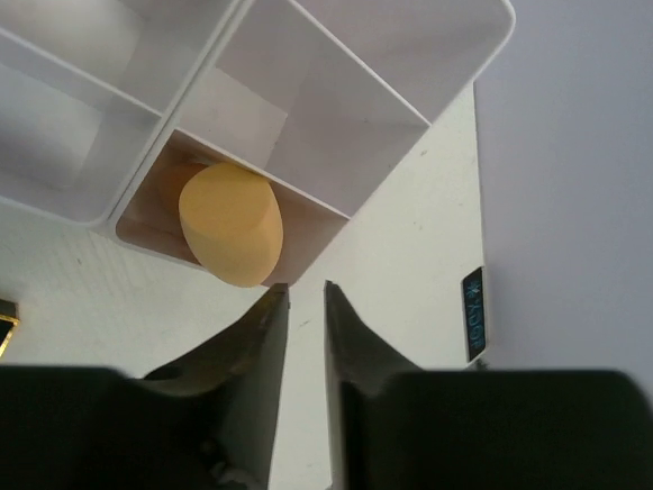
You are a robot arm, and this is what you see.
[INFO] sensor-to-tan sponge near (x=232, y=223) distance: 0.175 m
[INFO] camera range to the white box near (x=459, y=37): 0.187 m
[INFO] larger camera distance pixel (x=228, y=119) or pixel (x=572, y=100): pixel (x=572, y=100)
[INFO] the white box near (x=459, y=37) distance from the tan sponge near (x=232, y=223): 0.124 m
